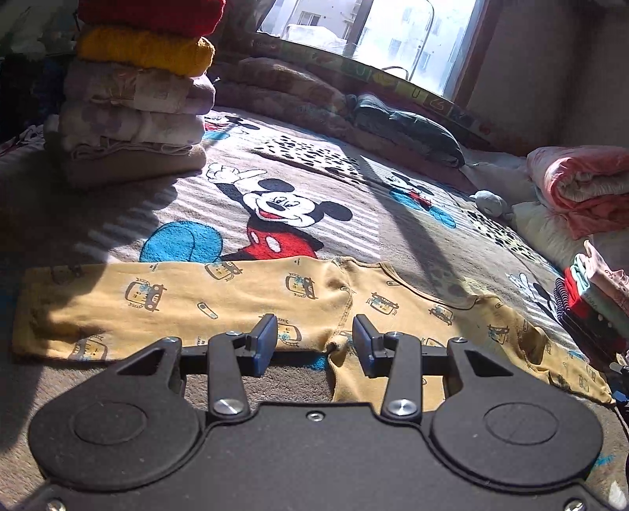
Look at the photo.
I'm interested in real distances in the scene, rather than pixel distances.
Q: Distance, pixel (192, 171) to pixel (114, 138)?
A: 14.8 centimeters
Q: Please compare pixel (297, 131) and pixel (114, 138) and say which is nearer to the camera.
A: pixel (114, 138)
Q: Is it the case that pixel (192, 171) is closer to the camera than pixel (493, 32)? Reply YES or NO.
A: YES
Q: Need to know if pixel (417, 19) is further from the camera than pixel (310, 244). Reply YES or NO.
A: YES
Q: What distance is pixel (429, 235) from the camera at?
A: 50.5 centimeters
